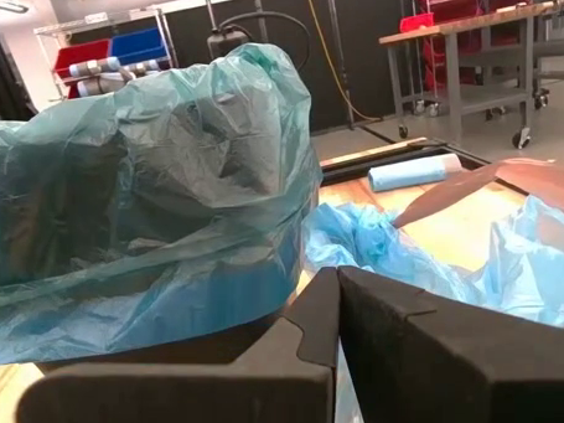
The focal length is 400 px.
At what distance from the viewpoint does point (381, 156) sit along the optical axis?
819 mm

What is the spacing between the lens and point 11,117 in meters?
0.674

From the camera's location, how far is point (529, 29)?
2.932 m

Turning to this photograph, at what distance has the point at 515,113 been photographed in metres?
3.815

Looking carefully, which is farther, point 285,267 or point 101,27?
point 101,27

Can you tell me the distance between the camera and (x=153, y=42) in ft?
15.274

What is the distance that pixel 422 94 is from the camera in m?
4.314

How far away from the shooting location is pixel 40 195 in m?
0.182

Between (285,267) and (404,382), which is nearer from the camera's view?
(404,382)

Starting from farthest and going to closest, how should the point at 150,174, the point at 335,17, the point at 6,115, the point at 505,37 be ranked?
the point at 335,17 → the point at 505,37 → the point at 6,115 → the point at 150,174

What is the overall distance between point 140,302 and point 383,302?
0.147 m

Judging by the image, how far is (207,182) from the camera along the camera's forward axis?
6.94 inches

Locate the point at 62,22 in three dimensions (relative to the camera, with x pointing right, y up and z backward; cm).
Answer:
(-259.0, 222.8, -479.4)

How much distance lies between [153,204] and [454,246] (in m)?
0.388

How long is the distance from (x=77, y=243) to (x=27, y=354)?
6.0 centimetres

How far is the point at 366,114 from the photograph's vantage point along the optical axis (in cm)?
474.0

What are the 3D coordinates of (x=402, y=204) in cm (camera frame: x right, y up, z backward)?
(18.7, 1.1, -61.4)

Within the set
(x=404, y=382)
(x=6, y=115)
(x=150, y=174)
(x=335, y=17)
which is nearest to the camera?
(x=404, y=382)

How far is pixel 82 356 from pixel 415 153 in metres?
0.717

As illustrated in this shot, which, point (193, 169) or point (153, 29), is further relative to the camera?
point (153, 29)

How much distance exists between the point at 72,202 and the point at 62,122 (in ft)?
0.116

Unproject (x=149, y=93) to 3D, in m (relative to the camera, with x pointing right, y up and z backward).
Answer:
(-0.058, 0.051, -0.176)

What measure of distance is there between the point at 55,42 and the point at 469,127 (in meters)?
4.859
